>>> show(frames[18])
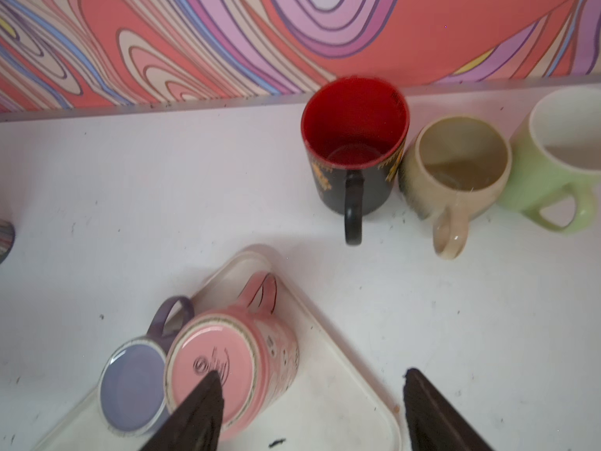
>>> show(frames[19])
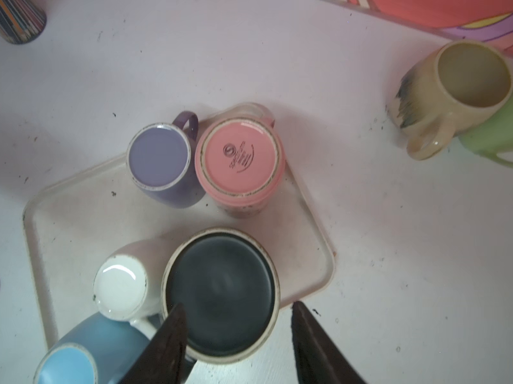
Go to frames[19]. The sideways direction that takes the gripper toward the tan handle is right.
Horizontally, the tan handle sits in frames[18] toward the right.
